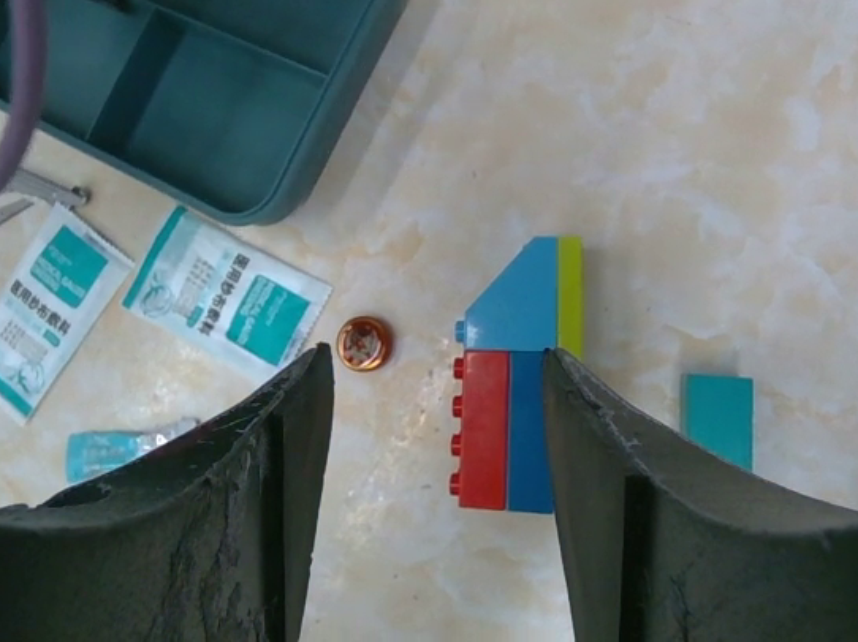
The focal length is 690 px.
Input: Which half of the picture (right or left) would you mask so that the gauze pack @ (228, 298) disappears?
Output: left
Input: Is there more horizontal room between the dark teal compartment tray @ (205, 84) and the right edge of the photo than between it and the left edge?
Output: yes
